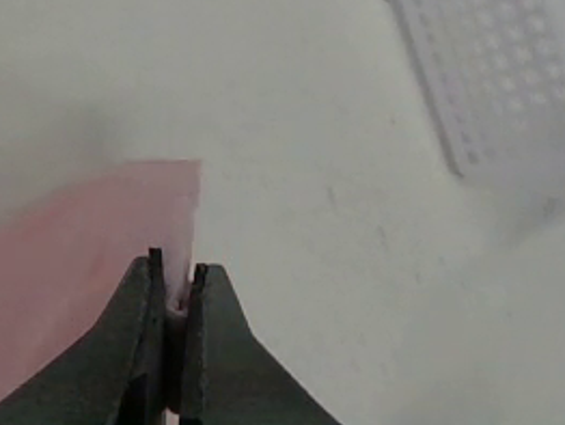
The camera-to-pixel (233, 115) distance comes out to 36.2cm.
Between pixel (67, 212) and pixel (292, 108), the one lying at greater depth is pixel (292, 108).
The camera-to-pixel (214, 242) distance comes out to 34.6cm.
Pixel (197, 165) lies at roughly 34.5cm from the camera.
